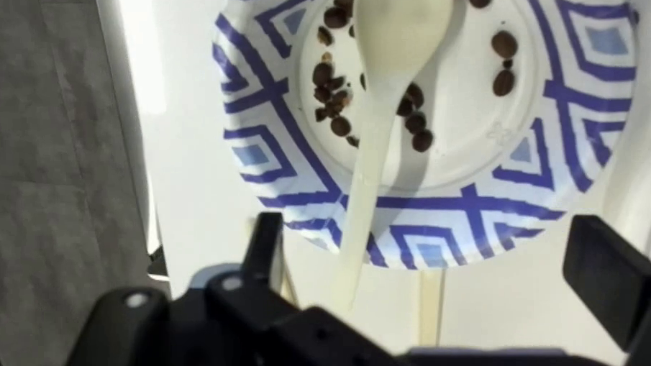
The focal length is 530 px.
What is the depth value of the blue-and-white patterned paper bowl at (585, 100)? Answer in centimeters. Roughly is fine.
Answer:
18 centimeters from the camera.
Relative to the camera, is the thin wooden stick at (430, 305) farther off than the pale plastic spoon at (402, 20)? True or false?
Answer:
True.
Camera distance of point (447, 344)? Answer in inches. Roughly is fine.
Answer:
It's roughly 11 inches from the lens.
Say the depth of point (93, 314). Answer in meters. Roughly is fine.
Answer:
0.10 meters.
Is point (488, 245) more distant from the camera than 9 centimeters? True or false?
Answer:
True.
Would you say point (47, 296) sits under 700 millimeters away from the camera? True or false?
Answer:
False.
